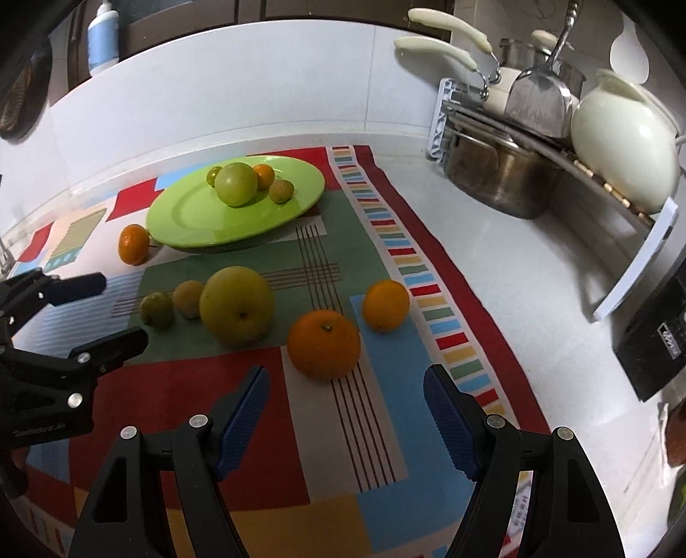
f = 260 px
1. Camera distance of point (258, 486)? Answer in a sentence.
It's 10.8 centimetres away.
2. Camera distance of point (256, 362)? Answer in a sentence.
It's 15.9 centimetres away.
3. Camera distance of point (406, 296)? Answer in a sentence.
It's 17.1 centimetres away.
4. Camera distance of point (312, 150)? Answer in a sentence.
It's 36.9 centimetres away.
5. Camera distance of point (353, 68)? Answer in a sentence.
It's 30.4 centimetres away.
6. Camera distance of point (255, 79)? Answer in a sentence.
It's 28.1 centimetres away.
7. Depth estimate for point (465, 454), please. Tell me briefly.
Estimated at 6.6 centimetres.
